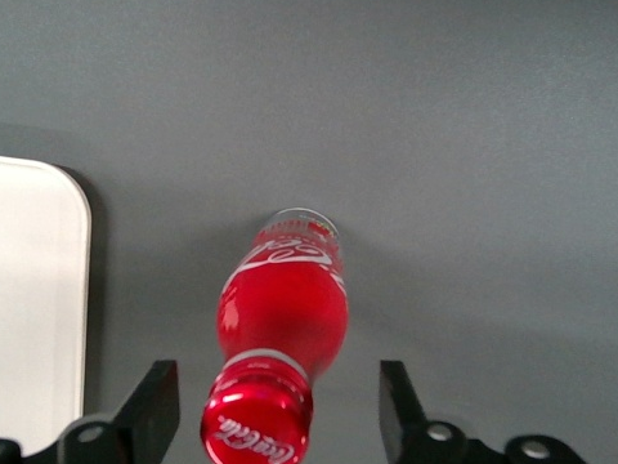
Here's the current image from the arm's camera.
**Question:** Give me the range from the camera to point (444, 258).
**Answer:** 0.299 m

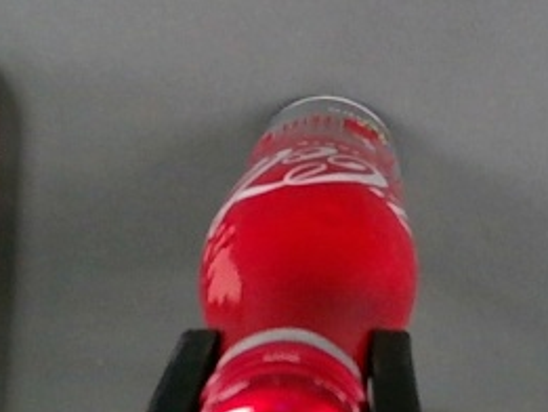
**Question:** Give me the range from the camera to point (66, 141).
**Answer:** 0.303 m

